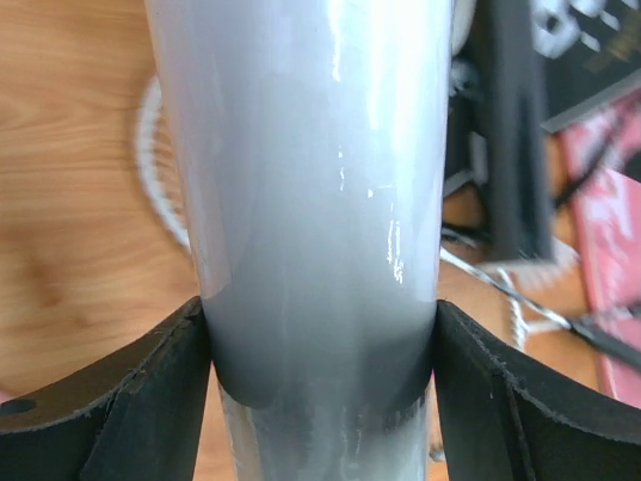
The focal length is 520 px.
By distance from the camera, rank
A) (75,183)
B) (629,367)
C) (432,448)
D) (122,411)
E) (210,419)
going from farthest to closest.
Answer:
1. (629,367)
2. (432,448)
3. (210,419)
4. (75,183)
5. (122,411)

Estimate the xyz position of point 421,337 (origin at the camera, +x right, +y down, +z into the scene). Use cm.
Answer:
(2.4, 2.3, 12.2)

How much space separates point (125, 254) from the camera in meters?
0.321

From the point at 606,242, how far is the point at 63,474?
2.226 feet

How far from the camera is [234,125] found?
0.095 metres

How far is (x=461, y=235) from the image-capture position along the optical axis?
47.7 centimetres

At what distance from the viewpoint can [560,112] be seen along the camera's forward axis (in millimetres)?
577

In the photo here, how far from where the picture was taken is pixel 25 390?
28.3 cm

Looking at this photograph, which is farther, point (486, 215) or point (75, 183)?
point (486, 215)

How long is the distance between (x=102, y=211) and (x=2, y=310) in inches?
3.04

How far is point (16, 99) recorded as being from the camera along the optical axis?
29.7 centimetres

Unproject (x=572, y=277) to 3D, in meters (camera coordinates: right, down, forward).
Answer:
(0.292, 0.043, 0.591)

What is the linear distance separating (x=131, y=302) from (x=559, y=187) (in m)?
0.490

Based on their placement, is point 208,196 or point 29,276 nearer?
point 208,196

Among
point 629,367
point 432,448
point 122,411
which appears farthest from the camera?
point 629,367

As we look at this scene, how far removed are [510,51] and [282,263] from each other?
43.2 centimetres

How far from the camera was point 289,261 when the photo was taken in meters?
0.103

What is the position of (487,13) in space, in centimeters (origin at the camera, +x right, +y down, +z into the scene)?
(15.2, -20.6, 46.8)

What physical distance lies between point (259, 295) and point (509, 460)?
0.183 ft

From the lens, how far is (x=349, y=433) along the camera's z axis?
119 millimetres

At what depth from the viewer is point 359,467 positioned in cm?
12.5

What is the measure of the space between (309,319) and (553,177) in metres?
0.565

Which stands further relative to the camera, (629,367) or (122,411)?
(629,367)
